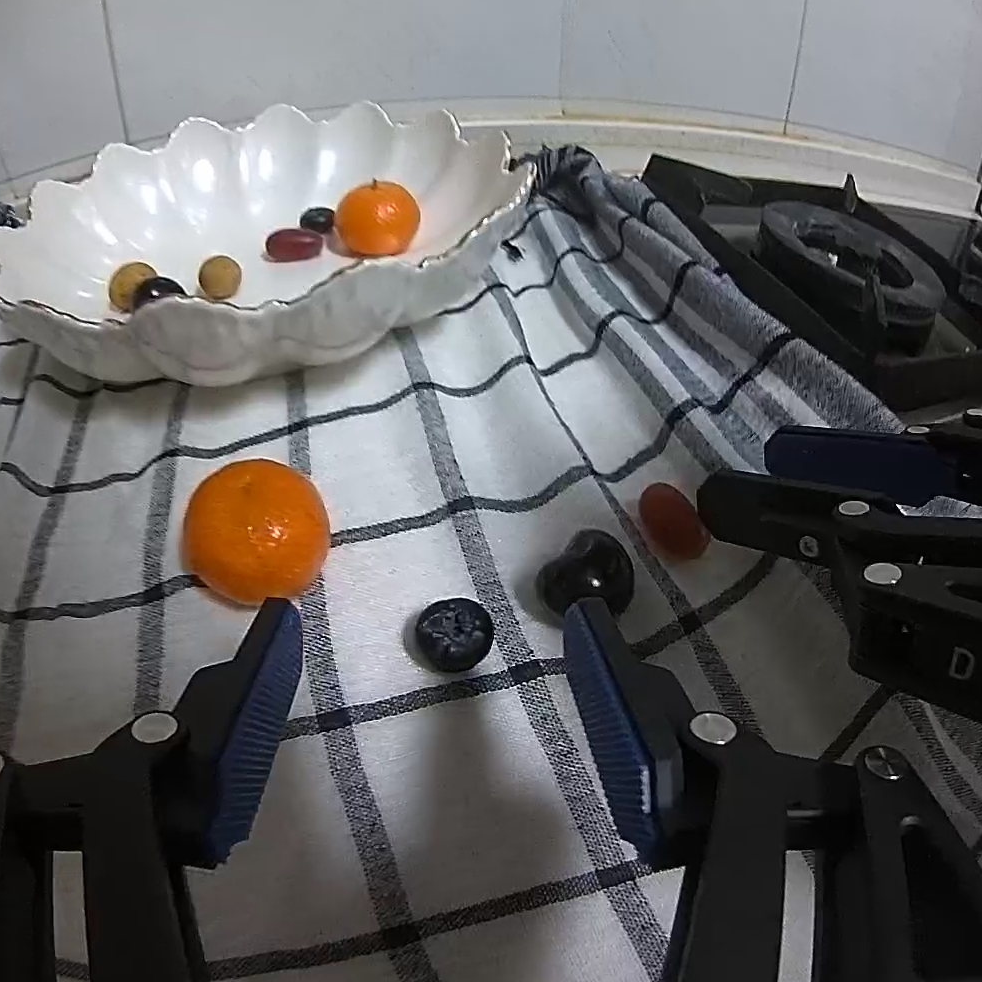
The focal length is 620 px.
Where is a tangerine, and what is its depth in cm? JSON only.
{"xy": [257, 530], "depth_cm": 16.5}
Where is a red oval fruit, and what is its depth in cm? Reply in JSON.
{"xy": [673, 520], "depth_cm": 19.1}
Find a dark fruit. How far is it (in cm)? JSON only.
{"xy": [585, 566], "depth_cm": 16.7}
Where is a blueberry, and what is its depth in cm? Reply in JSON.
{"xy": [454, 631], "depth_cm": 16.4}
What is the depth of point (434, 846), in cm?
13.0
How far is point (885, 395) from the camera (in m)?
0.194
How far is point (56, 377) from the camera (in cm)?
26.0
